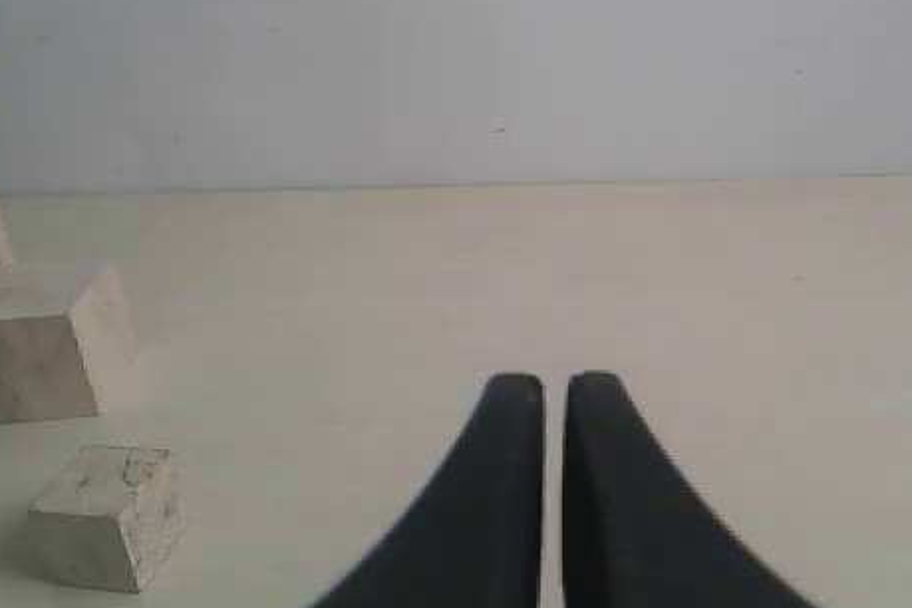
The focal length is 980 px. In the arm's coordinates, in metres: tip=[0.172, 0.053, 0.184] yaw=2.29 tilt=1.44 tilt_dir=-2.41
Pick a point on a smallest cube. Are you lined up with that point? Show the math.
Smallest cube: pixel (108, 519)
Spot straight below the gripper: below the picture
Offset right in the picture ≈ -0.180 m
Offset up in the picture ≈ 0.176 m
Picture right, in the arm's axes = (cos(yaw), sin(yaw)) = (cos(2.29), sin(2.29)) = (-0.659, 0.752)
Picture up, in the arm's axes = (-sin(yaw), cos(yaw)) = (-0.752, -0.659)
Move = offset right · picture right + offset up · picture up = -0.180 · (-0.659, 0.752) + 0.176 · (-0.752, -0.659) = (-0.014, -0.251) m
New position = tip + move = (0.172, 0.053) + (-0.014, -0.251) = (0.158, -0.198) m
Distance to move = √((-0.014)² + (-0.251)²) = 0.251 m
Lined up (within 0.02 m)? 0.251 ≥ 0.02, so no
